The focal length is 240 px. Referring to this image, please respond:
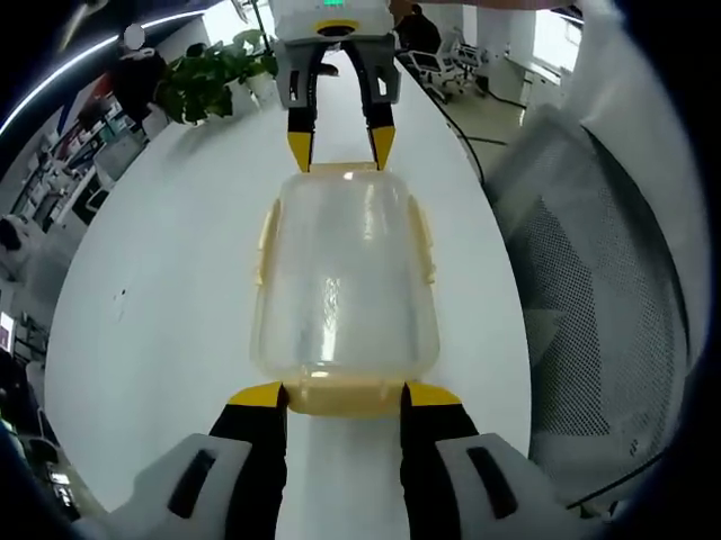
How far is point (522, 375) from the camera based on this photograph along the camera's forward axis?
17.5cm

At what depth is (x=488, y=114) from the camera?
7.054 ft

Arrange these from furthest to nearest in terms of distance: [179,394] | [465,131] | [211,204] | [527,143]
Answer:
[465,131]
[211,204]
[527,143]
[179,394]

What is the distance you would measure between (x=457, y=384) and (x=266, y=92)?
0.792 meters

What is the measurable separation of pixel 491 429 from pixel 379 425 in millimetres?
106

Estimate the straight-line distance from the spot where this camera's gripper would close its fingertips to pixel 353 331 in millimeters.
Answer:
46

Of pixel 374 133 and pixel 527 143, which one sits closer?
pixel 374 133

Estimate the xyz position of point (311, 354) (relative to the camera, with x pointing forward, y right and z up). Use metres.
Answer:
(0.162, -0.031, -0.059)

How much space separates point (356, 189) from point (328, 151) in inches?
8.58

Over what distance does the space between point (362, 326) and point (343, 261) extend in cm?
5.4

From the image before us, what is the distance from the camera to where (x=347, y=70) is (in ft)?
2.257

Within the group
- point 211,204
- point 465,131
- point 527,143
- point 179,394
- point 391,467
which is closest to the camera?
point 391,467

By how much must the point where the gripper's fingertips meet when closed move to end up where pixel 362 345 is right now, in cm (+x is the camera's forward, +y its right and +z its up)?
(4.1, 0.7, -0.1)

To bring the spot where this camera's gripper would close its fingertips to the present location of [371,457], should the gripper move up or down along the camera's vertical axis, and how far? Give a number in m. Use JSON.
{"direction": "down", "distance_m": 0.108}

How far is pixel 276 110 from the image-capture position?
1.713ft

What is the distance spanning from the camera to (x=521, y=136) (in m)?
0.226

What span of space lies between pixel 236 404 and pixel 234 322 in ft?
0.579

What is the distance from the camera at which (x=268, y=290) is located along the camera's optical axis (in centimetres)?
18.0

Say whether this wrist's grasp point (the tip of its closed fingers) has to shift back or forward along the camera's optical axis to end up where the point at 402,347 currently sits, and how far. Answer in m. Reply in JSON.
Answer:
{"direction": "forward", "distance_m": 0.042}

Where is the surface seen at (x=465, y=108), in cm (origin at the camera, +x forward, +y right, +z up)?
(221.8, 137.5, 205.0)

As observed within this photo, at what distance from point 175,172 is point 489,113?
3.290 meters

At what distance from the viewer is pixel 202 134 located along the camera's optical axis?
0.556 m

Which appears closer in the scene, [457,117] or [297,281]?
[297,281]

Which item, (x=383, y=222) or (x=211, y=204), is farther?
(x=211, y=204)

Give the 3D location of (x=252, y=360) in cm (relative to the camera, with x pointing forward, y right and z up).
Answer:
(21.3, -10.3, -8.8)

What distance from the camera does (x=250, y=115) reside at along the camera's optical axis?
21.35 inches

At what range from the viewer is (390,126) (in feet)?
0.574
